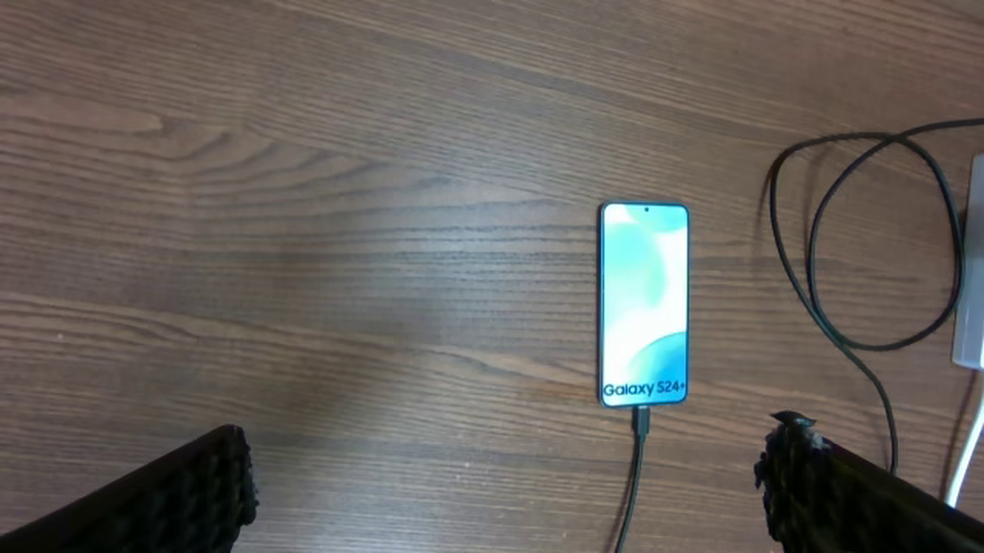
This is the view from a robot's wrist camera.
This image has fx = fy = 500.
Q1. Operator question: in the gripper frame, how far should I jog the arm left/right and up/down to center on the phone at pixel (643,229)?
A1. 116 mm to the right, 65 mm down

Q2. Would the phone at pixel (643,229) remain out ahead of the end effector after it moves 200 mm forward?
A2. yes

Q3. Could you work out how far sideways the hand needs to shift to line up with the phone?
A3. 116 mm to the right

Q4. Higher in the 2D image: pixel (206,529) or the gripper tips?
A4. the gripper tips

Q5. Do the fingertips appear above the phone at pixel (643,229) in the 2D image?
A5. no

